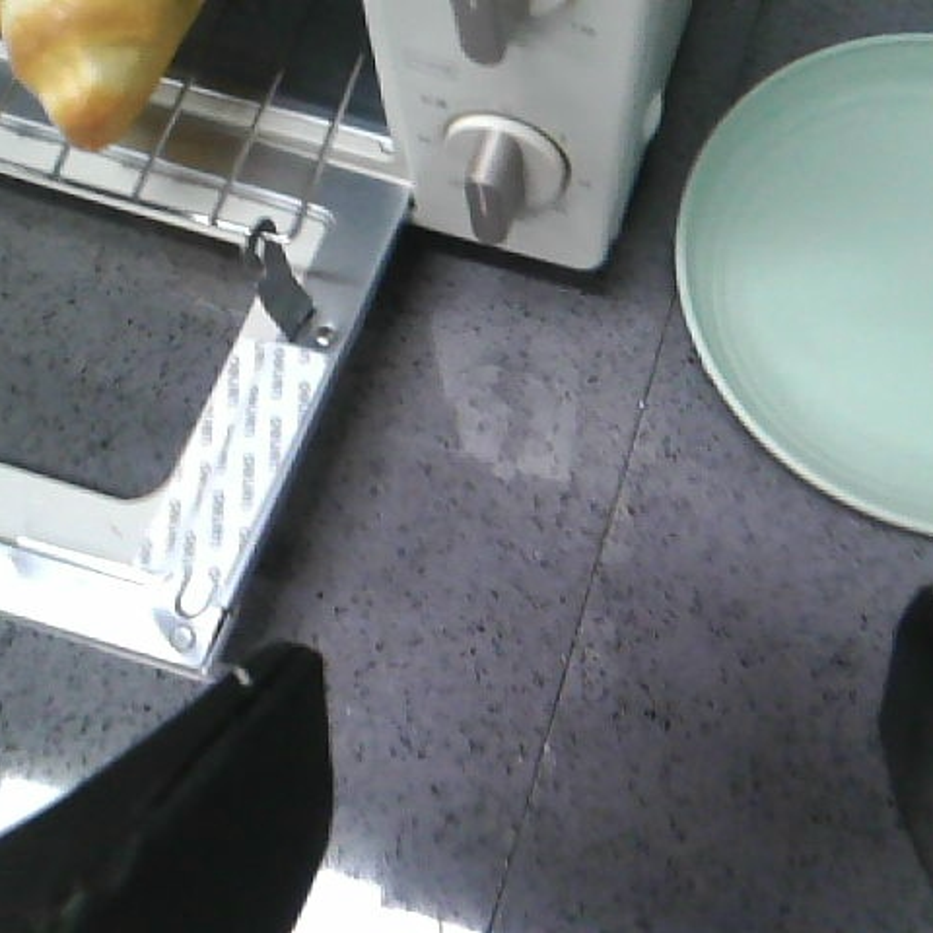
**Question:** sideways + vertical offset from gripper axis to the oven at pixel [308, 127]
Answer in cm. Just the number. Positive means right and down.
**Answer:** (-9.3, -5.7)

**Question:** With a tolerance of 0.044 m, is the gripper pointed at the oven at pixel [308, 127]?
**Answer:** No

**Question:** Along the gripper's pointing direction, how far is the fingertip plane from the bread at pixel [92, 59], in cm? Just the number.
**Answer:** 16.7

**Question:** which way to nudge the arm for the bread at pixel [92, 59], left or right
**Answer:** left

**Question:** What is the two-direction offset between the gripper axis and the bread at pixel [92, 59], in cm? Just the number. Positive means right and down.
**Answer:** (-12.9, -7.6)

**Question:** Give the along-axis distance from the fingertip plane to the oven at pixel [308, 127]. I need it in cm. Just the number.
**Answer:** 23.0

